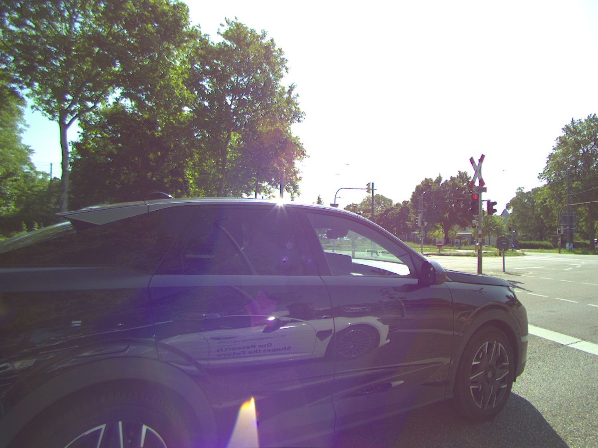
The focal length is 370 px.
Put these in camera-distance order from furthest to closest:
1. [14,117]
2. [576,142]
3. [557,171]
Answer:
[557,171] > [576,142] > [14,117]

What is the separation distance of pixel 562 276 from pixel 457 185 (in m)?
54.1

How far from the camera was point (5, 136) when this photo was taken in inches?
823

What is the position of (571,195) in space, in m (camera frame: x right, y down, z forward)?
(36.12, -3.58, 49.71)

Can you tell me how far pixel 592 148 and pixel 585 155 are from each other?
1.59 metres

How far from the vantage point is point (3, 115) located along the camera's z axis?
18928 mm

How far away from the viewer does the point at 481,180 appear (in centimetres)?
1414

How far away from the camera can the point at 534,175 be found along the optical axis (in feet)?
189

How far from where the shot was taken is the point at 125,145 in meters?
24.4

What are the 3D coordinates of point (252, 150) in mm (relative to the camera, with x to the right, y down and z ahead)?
(-2600, -3916, 20365)

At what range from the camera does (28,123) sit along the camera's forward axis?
2019 centimetres

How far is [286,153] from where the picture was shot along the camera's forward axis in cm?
2078

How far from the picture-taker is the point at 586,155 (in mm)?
52459

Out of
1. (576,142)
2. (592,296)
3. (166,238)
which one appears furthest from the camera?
(576,142)

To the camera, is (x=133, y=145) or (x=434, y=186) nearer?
(x=133, y=145)

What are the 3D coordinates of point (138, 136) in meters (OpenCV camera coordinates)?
(-11.73, -6.11, 26.60)

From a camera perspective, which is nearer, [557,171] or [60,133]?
[60,133]

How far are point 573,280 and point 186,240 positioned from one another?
13571 millimetres

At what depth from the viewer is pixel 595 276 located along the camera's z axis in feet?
42.7

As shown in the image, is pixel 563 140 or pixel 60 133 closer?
pixel 60 133

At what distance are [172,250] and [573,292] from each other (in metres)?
10.5

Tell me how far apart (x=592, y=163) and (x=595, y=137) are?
8.08 m

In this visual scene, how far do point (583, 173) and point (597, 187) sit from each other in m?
2.32
